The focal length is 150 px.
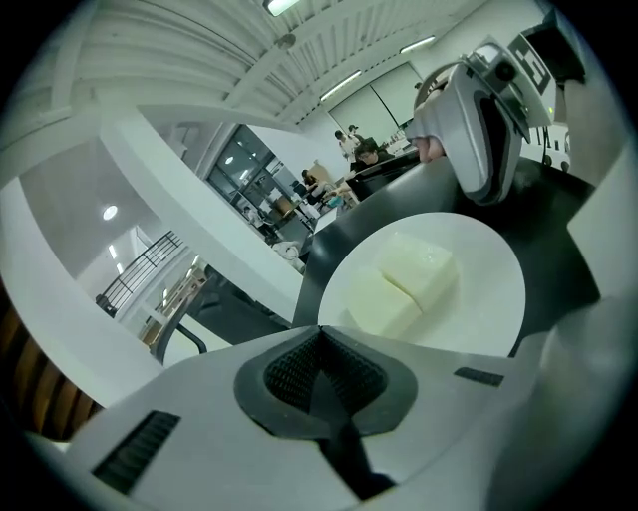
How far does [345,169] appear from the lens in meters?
6.708
